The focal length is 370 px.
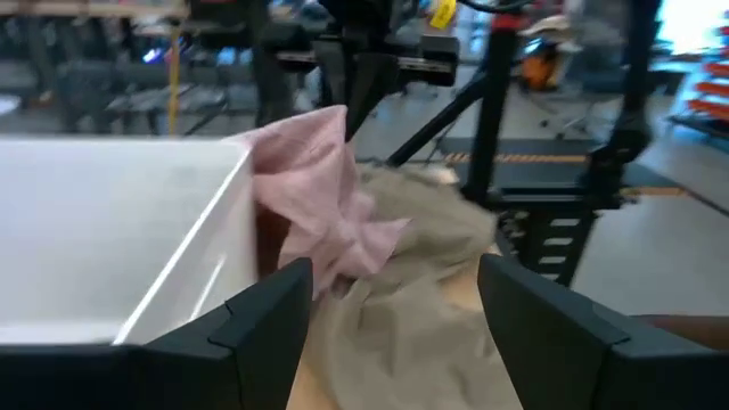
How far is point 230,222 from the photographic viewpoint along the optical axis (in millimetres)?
286

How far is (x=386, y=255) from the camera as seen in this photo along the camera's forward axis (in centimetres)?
44.3

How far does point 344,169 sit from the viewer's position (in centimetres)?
37.1

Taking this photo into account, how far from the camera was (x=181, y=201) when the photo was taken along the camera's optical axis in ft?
1.18

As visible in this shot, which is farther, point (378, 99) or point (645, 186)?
point (645, 186)

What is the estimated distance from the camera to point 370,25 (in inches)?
13.03

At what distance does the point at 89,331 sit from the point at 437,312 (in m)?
0.39

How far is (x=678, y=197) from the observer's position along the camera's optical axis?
2370mm

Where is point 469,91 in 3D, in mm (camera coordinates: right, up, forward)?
(160, 183, 575)

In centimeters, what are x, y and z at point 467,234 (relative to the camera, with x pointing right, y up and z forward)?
(13.4, -3.4, 49.5)

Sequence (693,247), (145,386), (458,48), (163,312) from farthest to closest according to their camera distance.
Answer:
(693,247) → (458,48) → (163,312) → (145,386)

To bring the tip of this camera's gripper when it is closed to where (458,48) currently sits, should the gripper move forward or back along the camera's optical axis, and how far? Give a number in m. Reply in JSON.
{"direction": "forward", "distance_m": 0.209}

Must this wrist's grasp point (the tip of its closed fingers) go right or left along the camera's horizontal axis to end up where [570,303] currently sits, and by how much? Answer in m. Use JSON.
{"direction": "right", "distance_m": 0.030}

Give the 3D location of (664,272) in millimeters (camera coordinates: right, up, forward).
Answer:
(1385, -299, 1700)

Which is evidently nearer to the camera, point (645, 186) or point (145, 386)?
point (145, 386)

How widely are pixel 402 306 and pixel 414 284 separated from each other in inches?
1.22

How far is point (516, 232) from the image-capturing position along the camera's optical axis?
2.336 feet

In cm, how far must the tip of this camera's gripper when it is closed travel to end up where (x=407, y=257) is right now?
35.9

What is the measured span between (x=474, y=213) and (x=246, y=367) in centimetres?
50.0

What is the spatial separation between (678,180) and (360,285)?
3033 millimetres

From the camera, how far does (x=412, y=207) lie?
0.52 m

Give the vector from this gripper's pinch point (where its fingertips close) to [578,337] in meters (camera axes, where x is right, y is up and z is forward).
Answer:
(0.029, -0.005, -0.042)

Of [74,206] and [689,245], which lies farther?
[689,245]

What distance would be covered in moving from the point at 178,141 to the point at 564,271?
72.1 cm

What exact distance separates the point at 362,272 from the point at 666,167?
127.71 inches

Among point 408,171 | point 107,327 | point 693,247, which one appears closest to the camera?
point 107,327

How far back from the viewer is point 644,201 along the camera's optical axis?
2.32 metres
